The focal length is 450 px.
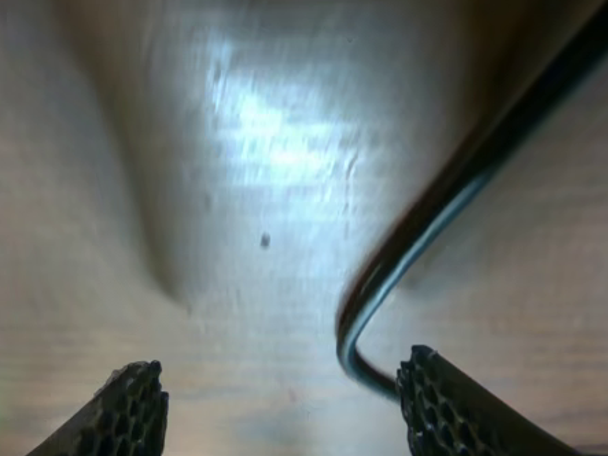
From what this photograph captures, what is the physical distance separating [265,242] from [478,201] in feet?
0.131

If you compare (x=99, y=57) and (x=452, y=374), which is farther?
(x=452, y=374)

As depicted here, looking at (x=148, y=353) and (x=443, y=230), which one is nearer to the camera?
(x=443, y=230)

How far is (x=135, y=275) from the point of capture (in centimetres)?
9.7

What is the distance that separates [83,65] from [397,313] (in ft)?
0.282

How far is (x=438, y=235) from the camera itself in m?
0.089

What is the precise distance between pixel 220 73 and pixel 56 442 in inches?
2.30

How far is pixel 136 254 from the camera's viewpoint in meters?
0.091

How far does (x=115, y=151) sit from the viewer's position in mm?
71

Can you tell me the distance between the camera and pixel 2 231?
0.085 meters

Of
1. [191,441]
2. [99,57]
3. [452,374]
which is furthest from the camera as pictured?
[191,441]

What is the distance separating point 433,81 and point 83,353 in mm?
119

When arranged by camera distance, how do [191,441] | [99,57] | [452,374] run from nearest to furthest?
1. [99,57]
2. [452,374]
3. [191,441]

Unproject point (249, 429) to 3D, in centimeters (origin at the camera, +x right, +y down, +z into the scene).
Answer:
(-2.2, 8.1, 17.8)

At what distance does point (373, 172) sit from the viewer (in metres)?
0.076

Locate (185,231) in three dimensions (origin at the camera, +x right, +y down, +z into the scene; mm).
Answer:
(-23, 1, 86)

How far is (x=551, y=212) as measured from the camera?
8.4 cm

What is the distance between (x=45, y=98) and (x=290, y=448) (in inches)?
7.16

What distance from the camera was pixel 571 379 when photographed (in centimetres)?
14.1

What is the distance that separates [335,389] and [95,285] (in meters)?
0.084

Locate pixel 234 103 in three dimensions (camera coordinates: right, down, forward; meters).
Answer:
(-0.010, -0.018, 0.065)

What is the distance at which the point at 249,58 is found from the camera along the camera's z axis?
0.059 m
